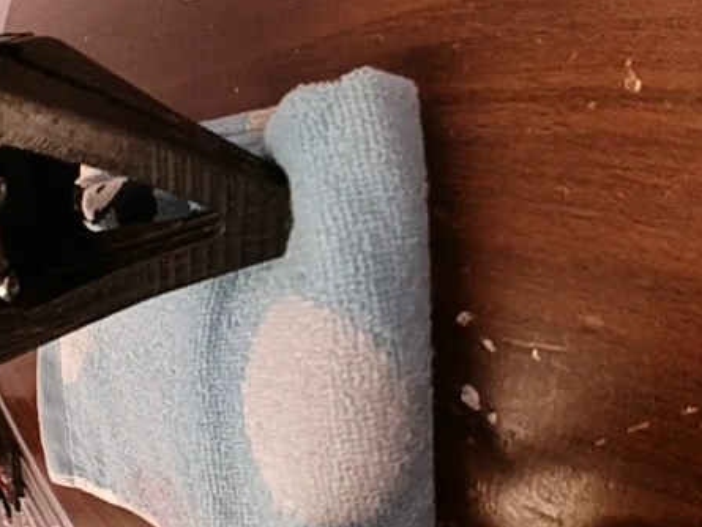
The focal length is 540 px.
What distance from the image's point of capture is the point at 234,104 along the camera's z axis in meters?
0.155

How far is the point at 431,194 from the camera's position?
107 millimetres

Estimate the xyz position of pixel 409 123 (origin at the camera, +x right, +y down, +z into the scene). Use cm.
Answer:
(1.0, -2.6, 9.6)

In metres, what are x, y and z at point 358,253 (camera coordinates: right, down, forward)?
(0.001, -0.002, 0.094)

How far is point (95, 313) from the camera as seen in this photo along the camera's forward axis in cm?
10.7

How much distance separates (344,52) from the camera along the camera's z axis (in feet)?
0.409

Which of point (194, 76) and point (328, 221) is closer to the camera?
point (328, 221)

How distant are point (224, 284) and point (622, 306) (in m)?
0.090

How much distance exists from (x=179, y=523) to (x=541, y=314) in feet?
0.459

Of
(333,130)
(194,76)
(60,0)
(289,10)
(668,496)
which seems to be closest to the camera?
(668,496)

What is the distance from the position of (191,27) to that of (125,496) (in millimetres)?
180

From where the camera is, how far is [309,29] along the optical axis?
133 millimetres

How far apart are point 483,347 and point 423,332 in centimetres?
1.2

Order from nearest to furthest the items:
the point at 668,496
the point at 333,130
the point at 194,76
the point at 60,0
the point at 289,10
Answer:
the point at 668,496 → the point at 333,130 → the point at 289,10 → the point at 194,76 → the point at 60,0

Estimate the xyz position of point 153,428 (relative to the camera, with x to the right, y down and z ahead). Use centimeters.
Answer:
(-6.7, 5.4, 16.5)

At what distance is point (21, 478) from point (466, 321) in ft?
1.471

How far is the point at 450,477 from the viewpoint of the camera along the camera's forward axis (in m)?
0.102

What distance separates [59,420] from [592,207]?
24.3 centimetres

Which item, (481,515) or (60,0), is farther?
(60,0)

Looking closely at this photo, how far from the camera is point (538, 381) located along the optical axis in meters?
0.091

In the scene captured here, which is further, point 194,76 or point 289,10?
point 194,76

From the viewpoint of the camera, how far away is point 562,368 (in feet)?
0.287

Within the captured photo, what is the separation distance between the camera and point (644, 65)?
7.7cm
